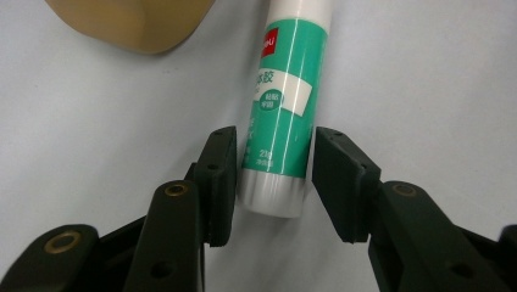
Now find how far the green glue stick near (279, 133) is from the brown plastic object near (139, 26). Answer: It's about 6.1 cm.
